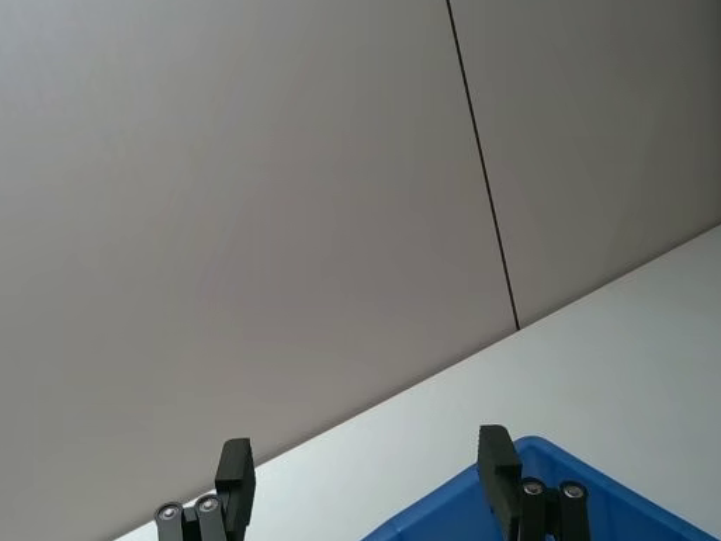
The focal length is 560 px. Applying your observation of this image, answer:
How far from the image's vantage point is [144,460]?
519mm

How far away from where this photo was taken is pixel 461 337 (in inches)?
26.15

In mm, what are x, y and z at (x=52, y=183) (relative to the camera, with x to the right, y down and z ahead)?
(-258, -73, 449)

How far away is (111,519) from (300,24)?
50.3 cm

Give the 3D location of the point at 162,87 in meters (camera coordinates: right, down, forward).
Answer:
(-0.174, -0.160, 0.475)

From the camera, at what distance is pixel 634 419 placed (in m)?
0.500

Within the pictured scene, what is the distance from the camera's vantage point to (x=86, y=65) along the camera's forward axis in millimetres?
446

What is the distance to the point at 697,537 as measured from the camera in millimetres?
302

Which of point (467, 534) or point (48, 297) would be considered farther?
point (48, 297)

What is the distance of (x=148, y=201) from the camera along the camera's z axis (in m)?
0.485

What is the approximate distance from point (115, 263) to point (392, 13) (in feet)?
1.194

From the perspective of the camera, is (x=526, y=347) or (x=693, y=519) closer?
(x=693, y=519)

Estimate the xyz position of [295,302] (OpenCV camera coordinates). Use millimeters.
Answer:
(-66, 33, 563)

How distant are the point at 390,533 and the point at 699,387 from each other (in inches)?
13.38

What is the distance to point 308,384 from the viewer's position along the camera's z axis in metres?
0.585

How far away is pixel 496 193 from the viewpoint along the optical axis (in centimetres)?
64.9

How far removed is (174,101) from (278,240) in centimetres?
16.0

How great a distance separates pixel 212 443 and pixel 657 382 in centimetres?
43.5

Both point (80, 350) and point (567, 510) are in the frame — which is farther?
point (80, 350)

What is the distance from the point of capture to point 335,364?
595 mm

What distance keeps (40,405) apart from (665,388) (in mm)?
567

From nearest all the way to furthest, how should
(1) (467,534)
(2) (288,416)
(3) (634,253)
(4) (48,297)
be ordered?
(1) (467,534) → (4) (48,297) → (2) (288,416) → (3) (634,253)

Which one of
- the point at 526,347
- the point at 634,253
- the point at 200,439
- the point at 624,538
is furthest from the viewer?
the point at 634,253
